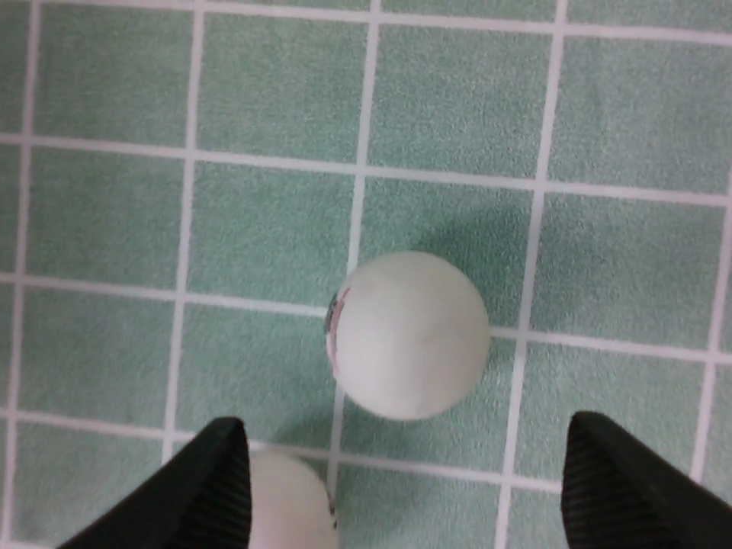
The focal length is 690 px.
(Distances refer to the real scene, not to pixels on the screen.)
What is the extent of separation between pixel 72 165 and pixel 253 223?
2.09 inches

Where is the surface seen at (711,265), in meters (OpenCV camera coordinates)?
(0.088, -0.002, 0.175)

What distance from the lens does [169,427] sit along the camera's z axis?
0.195m

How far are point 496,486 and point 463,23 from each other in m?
0.122

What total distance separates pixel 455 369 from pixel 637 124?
8.0 centimetres

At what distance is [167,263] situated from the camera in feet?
0.632

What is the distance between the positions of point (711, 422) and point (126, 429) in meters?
0.158

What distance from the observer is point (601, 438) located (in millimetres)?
101

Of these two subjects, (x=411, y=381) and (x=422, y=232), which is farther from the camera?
(x=422, y=232)

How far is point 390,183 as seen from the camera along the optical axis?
0.603ft

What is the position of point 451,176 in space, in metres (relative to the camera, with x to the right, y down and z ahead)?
(0.023, -0.026, 0.182)

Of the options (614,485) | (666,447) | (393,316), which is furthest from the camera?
(666,447)

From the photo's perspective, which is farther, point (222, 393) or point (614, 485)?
point (222, 393)

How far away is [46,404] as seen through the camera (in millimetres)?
199

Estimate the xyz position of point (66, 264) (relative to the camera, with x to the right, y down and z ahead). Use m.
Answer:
(-0.084, -0.003, 0.196)

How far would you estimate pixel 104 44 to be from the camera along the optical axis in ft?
0.628

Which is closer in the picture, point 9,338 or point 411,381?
point 411,381

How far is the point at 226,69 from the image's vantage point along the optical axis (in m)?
0.188

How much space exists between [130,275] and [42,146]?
4.3 centimetres

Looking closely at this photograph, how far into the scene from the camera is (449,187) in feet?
0.597

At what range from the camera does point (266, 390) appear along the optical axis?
0.191 m

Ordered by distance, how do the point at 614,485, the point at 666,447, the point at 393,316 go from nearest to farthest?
1. the point at 614,485
2. the point at 393,316
3. the point at 666,447

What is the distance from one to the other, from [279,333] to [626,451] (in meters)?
0.111
